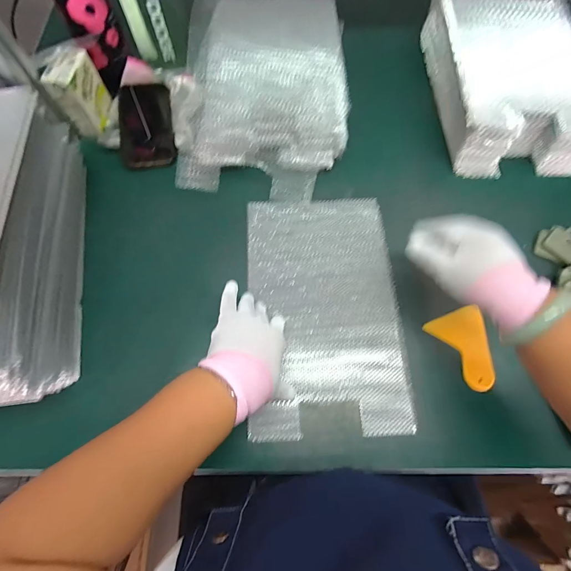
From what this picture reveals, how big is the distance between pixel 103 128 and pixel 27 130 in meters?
0.153

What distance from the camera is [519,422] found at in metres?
0.379

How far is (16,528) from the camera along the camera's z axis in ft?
0.756

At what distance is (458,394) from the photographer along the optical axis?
0.409m

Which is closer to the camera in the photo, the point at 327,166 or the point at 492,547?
the point at 492,547

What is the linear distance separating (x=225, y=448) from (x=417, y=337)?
0.279m

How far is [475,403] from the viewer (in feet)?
1.318

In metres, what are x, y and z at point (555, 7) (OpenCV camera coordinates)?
(0.453, -0.467, 0.538)

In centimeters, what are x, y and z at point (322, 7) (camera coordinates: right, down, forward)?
(6.2, -46.9, 54.1)

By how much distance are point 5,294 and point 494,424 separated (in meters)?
0.562

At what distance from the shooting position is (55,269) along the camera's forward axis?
403mm

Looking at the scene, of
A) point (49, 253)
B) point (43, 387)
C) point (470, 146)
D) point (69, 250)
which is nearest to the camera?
point (43, 387)

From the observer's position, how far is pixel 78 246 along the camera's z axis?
464 mm

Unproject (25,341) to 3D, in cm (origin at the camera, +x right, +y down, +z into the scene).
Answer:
(-27.0, 5.8, 33.2)

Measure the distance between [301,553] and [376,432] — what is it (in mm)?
189

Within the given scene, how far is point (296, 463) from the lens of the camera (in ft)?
1.252

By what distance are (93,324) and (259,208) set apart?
279 millimetres

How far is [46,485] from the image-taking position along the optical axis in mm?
247

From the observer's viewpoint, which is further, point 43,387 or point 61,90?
point 61,90

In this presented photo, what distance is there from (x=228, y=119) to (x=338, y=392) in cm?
40.6

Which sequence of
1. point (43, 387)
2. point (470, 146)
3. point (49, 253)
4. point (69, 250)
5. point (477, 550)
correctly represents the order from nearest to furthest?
point (477, 550)
point (43, 387)
point (49, 253)
point (69, 250)
point (470, 146)

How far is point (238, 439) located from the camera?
14.81 inches

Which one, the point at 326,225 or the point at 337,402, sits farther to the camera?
the point at 326,225
